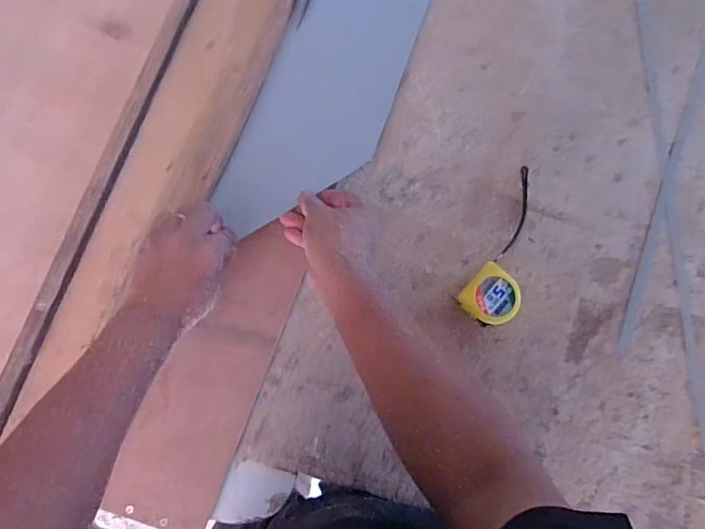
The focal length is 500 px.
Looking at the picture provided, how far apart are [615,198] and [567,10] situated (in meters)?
0.258

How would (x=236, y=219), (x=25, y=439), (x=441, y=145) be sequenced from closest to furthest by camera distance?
(x=25, y=439)
(x=236, y=219)
(x=441, y=145)

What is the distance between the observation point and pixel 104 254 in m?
0.571

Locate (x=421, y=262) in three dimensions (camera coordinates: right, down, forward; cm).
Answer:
(8.8, -0.3, 61.7)

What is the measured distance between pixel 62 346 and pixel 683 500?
0.754 m

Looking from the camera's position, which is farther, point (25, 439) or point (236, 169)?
point (236, 169)

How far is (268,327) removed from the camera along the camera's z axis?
0.590m

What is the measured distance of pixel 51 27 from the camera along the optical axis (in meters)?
0.611

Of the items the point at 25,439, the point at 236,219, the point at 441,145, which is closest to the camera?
the point at 25,439

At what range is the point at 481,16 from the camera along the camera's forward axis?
25.68 inches

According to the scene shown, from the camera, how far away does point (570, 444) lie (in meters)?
0.601

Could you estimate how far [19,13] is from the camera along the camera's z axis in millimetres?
608

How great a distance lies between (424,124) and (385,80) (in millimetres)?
73

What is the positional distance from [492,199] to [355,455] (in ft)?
1.168

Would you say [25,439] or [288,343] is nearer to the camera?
[25,439]

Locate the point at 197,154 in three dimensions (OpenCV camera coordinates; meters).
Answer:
(-0.175, -0.125, 0.588)

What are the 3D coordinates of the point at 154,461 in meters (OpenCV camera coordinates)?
(-0.214, 0.216, 0.568)

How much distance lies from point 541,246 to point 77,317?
0.546 meters

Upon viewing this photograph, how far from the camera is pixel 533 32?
0.650m

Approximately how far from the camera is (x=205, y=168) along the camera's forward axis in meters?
0.587

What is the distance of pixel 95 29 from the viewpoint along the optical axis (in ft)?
2.020

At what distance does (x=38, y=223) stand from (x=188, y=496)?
13.81 inches

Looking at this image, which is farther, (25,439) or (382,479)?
(382,479)
